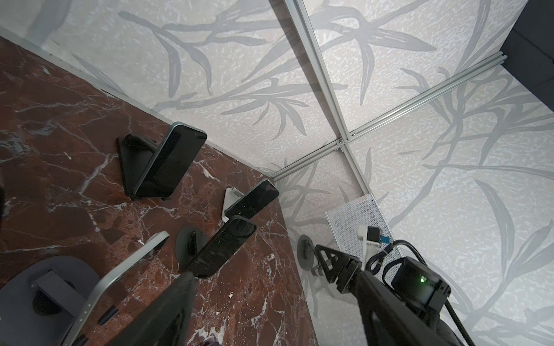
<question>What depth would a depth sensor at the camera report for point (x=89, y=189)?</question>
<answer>roughly 29.6cm</answer>
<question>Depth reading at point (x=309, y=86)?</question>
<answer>roughly 58.1cm</answer>
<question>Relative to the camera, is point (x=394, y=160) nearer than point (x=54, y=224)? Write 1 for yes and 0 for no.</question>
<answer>0</answer>
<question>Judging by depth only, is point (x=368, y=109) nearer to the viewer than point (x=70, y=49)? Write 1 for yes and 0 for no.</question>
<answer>0</answer>
